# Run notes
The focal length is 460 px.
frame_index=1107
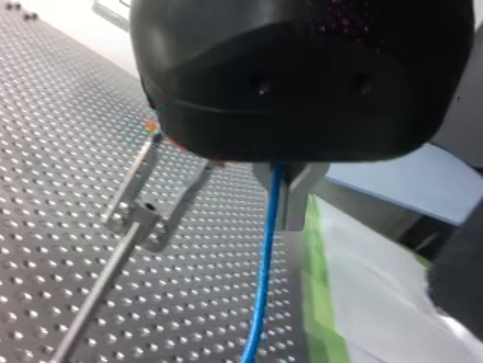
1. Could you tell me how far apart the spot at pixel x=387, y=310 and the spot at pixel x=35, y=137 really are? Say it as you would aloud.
four hundred ninety-three millimetres
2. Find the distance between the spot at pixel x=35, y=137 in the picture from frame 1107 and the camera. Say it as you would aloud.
four hundred seventy-one millimetres
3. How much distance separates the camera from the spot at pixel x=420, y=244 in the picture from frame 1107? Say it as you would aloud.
one thousand three hundred twenty-one millimetres
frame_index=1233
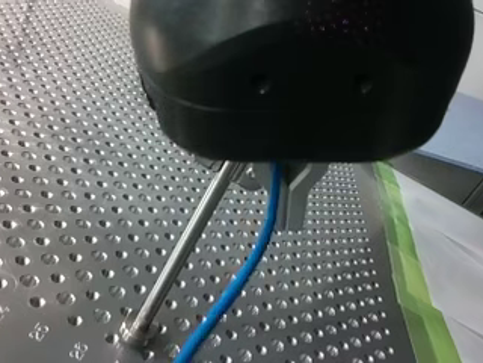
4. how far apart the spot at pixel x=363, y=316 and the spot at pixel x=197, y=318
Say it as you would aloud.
one hundred forty-seven millimetres
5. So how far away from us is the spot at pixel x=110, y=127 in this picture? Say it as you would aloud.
four hundred fifteen millimetres
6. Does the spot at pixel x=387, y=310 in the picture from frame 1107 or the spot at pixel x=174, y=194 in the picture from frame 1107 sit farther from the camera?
the spot at pixel x=387, y=310 in the picture from frame 1107
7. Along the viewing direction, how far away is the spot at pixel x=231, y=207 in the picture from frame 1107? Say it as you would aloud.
five hundred ninety-three millimetres
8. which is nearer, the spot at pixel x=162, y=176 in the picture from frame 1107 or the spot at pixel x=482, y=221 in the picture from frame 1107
the spot at pixel x=162, y=176 in the picture from frame 1107
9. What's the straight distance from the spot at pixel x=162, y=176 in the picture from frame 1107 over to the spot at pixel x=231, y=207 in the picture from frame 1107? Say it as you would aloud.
ninety-nine millimetres
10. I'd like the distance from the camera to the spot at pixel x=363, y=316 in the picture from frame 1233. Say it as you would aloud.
three hundred fifty-one millimetres
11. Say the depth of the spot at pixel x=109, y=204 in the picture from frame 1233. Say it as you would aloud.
three hundred sixteen millimetres
